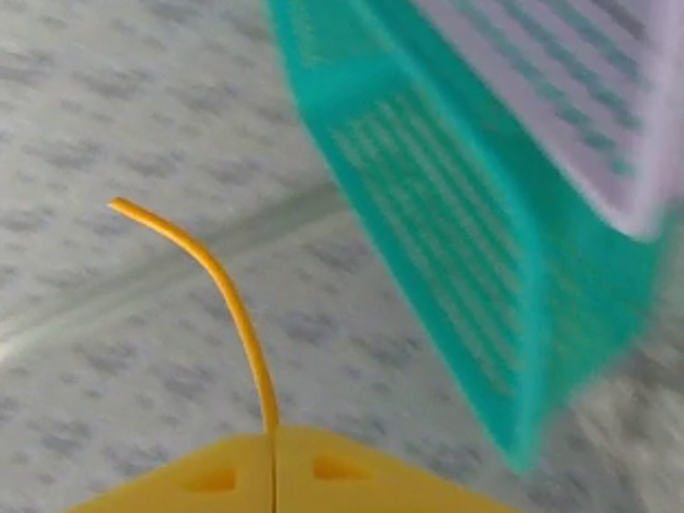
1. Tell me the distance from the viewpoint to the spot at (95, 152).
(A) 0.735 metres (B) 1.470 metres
(A) 0.735 metres
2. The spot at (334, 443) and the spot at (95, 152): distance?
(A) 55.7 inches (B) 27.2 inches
(B) 27.2 inches
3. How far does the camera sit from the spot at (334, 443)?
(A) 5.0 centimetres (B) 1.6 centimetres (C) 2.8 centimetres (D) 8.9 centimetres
(D) 8.9 centimetres
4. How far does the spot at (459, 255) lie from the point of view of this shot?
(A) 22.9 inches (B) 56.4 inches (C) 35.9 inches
(A) 22.9 inches
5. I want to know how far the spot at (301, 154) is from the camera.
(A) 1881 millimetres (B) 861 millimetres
(B) 861 millimetres
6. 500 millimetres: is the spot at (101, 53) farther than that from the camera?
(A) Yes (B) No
(A) Yes
